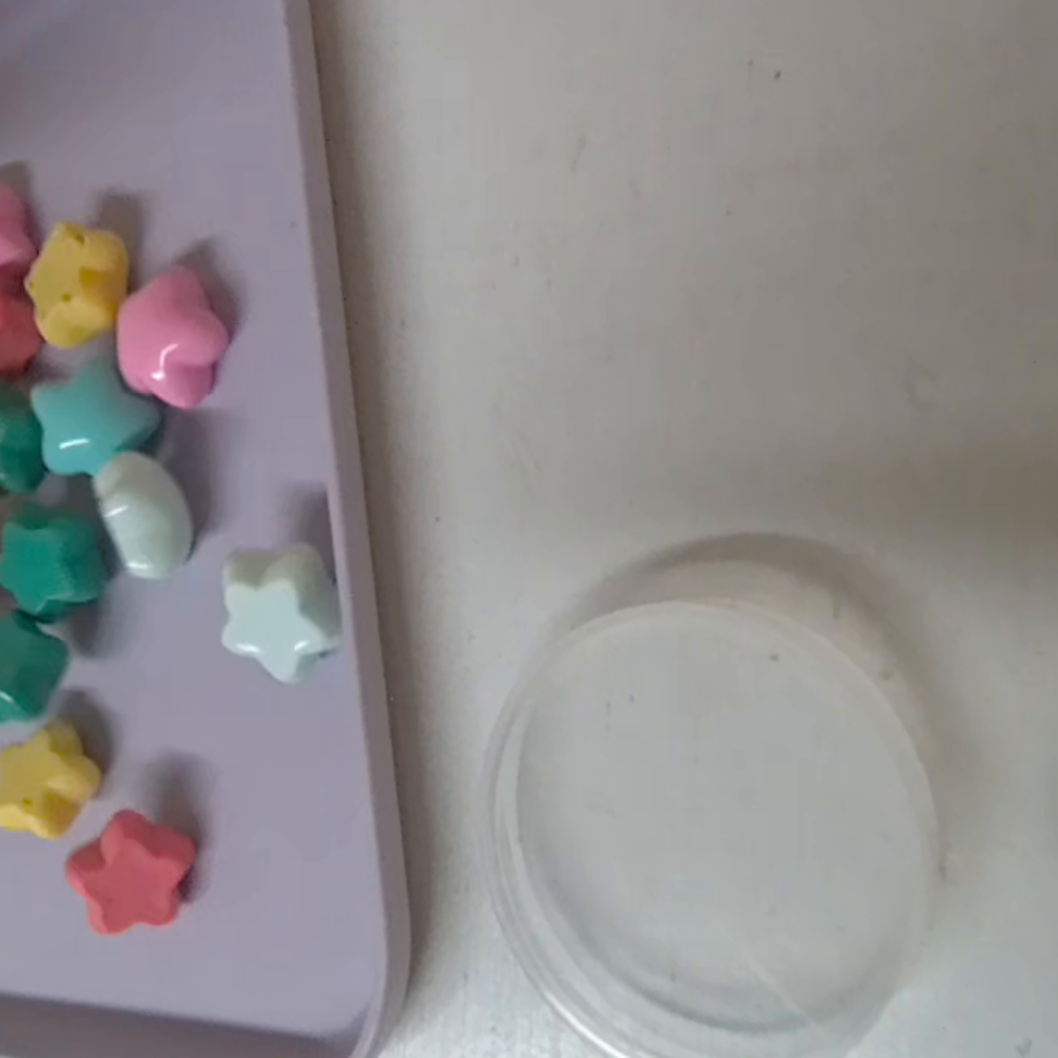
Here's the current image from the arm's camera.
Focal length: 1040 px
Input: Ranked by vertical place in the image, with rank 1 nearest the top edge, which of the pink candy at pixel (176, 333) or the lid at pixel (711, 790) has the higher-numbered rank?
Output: the lid
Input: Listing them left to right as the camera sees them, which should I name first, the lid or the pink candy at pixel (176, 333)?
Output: the pink candy
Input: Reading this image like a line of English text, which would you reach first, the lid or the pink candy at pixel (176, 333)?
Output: the pink candy
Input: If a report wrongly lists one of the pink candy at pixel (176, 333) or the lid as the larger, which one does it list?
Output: the pink candy
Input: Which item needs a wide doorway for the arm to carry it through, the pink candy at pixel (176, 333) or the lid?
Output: the lid
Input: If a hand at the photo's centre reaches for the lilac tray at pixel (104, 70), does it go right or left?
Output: left
